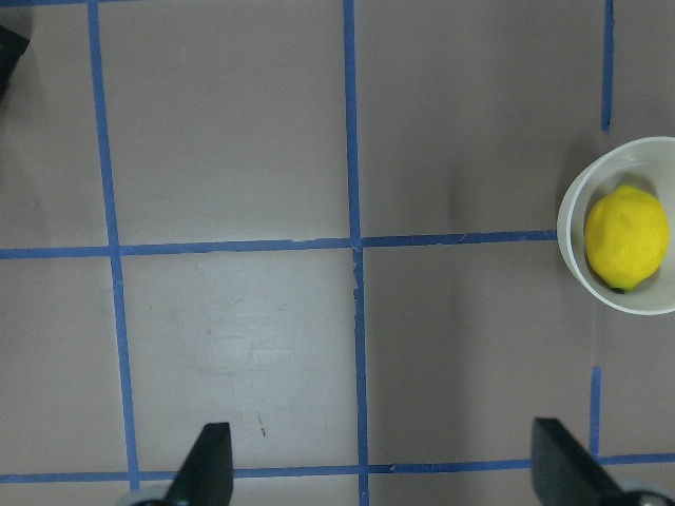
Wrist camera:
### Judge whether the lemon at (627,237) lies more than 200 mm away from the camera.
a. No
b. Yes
b. Yes

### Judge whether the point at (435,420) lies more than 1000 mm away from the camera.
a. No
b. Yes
a. No

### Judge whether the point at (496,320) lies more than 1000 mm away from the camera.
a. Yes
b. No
b. No

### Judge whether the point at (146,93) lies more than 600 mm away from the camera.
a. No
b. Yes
a. No

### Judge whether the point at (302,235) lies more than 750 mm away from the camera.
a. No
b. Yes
a. No

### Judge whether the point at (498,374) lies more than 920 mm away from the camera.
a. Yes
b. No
b. No

